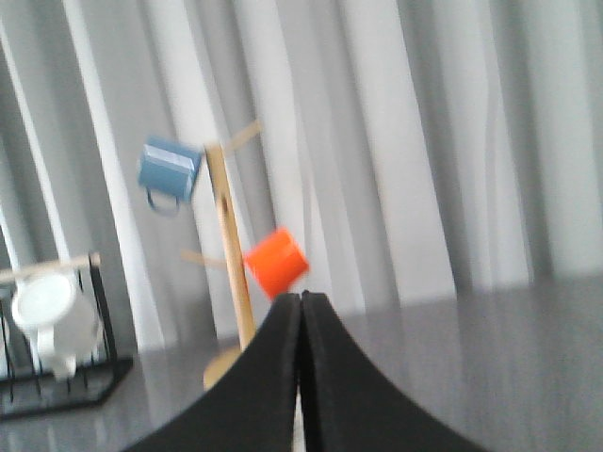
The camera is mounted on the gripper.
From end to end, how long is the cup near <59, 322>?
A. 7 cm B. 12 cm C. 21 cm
B.
